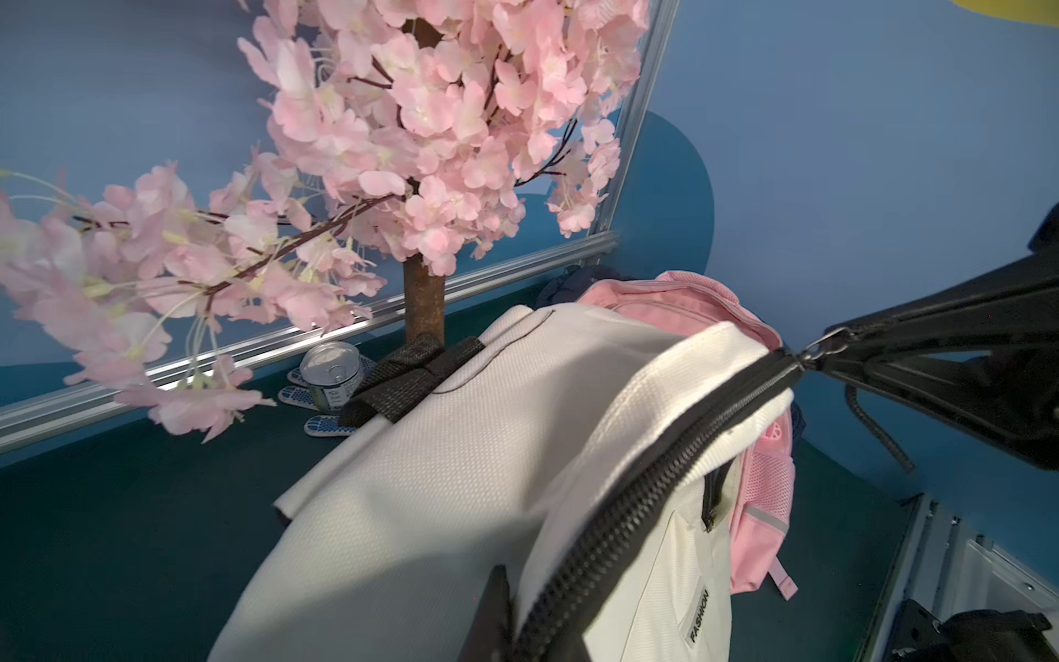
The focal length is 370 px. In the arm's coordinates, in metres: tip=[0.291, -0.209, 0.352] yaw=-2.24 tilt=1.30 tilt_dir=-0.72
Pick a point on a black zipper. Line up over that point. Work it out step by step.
Black zipper: pixel (579, 587)
Where the gripper would land: (524, 559)
Offset right in the picture ≈ 0.006 m
Offset up in the picture ≈ -0.013 m
Picture right, in the arm's axes = (cos(yaw), sin(yaw)) = (cos(-2.24), sin(-2.24)) = (-0.620, -0.784)
Picture up, in the arm's axes = (-sin(yaw), cos(yaw)) = (0.784, -0.620)
Move = offset right * picture right + offset up * picture up = 0.006 * (-0.620, -0.784) + (-0.013) * (0.784, -0.620) = (-0.014, 0.003) m
Target = tip + move = (0.291, -0.209) + (-0.014, 0.003) = (0.277, -0.206) m
Length of the move = sqrt((-0.014)^2 + 0.003^2) = 0.014 m
Already lined up (within 0.02 m)? 0.014 < 0.02, so yes
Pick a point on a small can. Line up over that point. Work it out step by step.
Small can: pixel (332, 375)
Where the gripper would land: (524, 559)
Offset right in the picture ≈ -0.200 m
Offset up in the picture ≈ 0.289 m
Picture right, in the arm's axes = (cos(yaw), sin(yaw)) = (cos(-2.24), sin(-2.24)) = (-0.620, -0.784)
Picture up, in the arm's axes = (-sin(yaw), cos(yaw)) = (0.784, -0.620)
Move = offset right * picture right + offset up * picture up = -0.200 * (-0.620, -0.784) + 0.289 * (0.784, -0.620) = (0.351, -0.022) m
Target = tip + move = (0.291, -0.209) + (0.351, -0.022) = (0.642, -0.231) m
Length of the move = sqrt(0.351^2 + (-0.022)^2) = 0.352 m
Already lined up (within 0.02 m)? 0.352 >= 0.02, so no
